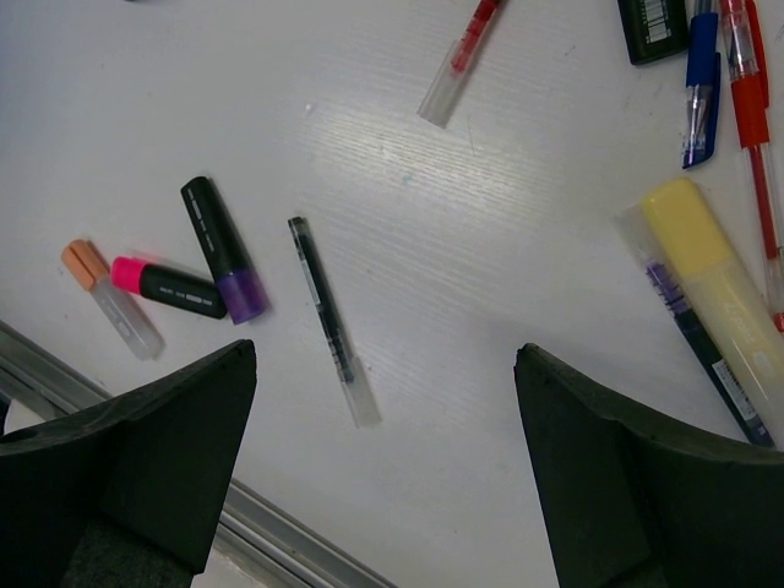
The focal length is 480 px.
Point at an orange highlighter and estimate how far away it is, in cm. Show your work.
Pixel: (80, 256)
Edges: (70, 244), (154, 356)
Apparent size = √((154 − 70)² + (356 − 244)²) = 140 px
Real size ≈ 11.7 cm
Depth = focal length × real size / apparent size = 480 × 11.7 / 140 = 40.1 cm
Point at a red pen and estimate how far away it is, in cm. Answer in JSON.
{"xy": [744, 36], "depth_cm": 20.4}
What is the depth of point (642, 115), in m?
0.227
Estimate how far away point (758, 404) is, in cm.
21.8
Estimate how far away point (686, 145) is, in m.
0.218
